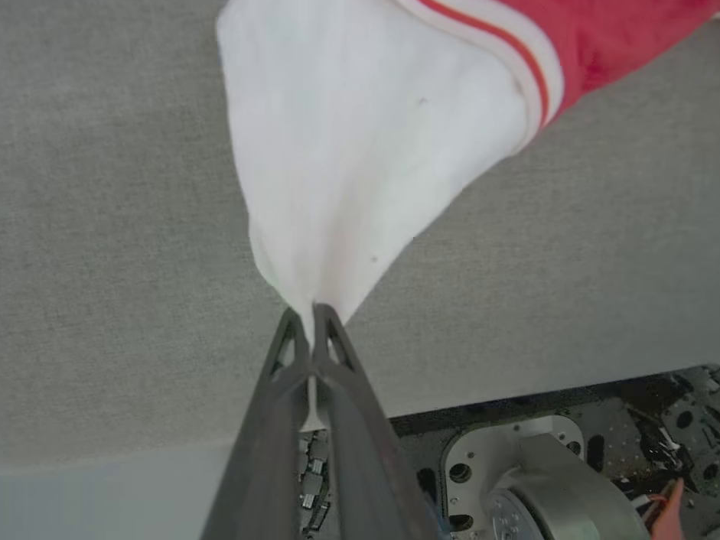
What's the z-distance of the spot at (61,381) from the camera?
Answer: roughly 7.7 inches
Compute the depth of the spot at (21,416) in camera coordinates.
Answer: roughly 7.8 inches
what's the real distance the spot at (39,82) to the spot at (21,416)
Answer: roughly 7.4 inches
